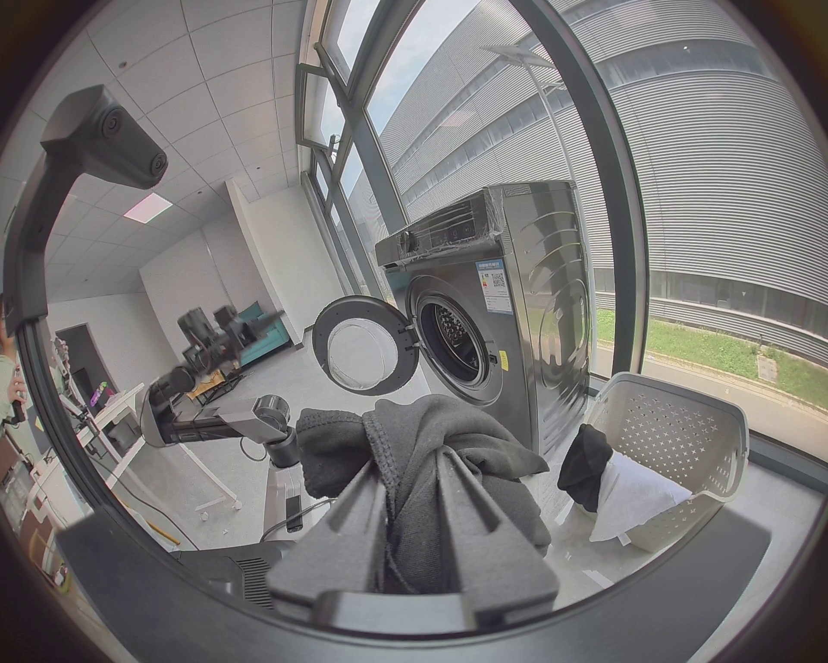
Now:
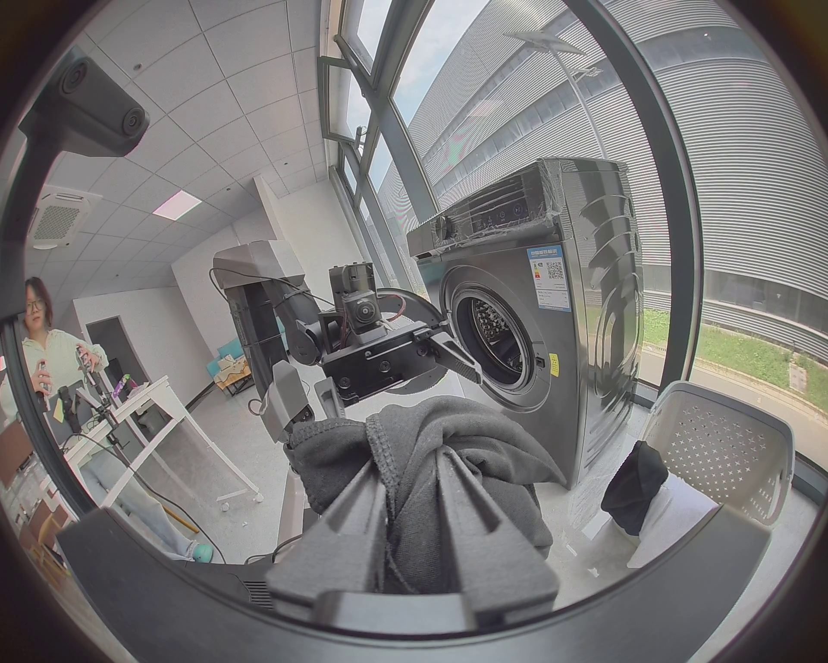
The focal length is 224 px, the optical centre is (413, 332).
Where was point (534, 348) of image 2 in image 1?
[487, 347]
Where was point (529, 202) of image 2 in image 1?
[476, 223]
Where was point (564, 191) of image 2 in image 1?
[505, 213]
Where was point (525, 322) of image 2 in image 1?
[479, 324]
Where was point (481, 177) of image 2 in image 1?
[447, 190]
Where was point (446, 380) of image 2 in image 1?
[415, 379]
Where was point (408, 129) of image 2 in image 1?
[380, 138]
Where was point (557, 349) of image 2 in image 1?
[505, 347]
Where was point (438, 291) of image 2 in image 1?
[404, 298]
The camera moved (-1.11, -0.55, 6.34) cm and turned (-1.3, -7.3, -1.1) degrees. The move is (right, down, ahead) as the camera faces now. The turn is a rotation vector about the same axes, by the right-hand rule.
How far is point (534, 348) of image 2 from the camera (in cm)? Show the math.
Same point in image 1: (487, 347)
Lens distortion: too large to triangulate
Estimated depth ~ 44.5 cm
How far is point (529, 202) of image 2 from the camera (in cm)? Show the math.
Same point in image 1: (476, 223)
Lens distortion: too large to triangulate
Estimated depth ~ 28.1 cm
